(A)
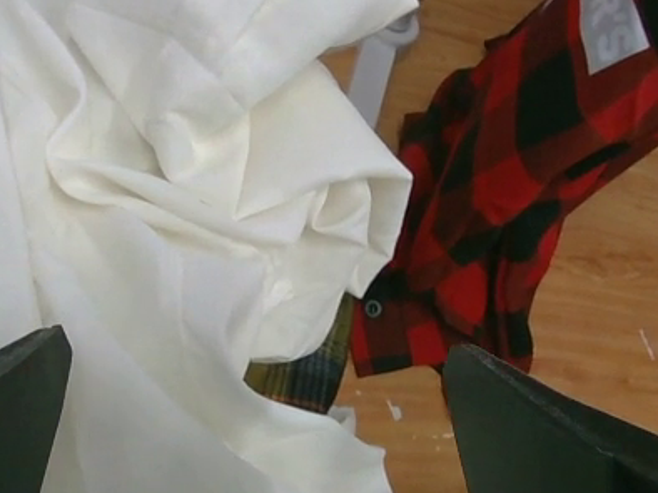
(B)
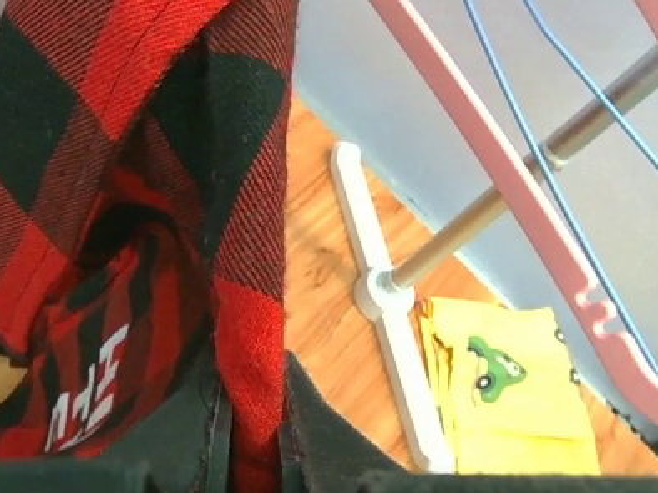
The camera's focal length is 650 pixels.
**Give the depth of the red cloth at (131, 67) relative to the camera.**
It's 12.6 centimetres away.

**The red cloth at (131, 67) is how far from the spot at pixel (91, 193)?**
Around 3.7 centimetres.

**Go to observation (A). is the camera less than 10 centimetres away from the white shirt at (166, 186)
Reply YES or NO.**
NO

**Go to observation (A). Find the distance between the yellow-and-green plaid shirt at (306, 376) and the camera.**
Roughly 27.3 centimetres from the viewpoint.

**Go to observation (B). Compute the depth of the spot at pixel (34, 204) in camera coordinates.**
Estimated at 16.3 centimetres.

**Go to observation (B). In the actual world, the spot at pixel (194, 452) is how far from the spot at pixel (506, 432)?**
63.7 centimetres or so.

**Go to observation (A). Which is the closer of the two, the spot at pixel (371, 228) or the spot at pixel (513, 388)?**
The spot at pixel (513, 388) is closer.

